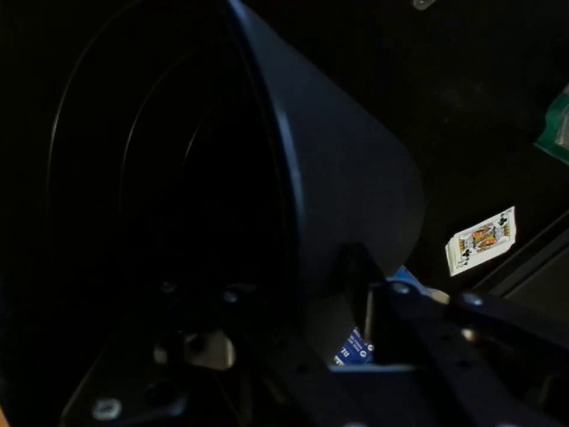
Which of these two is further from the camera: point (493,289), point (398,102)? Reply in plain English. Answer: Between point (493,289) and point (398,102), the one lying at greater depth is point (493,289).
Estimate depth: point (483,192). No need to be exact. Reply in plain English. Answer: In camera coordinates, point (483,192) has a depth of 566 millimetres.
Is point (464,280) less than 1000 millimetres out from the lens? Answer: Yes
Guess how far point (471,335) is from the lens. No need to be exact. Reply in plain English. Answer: Measured from the camera, point (471,335) is 118 millimetres away.
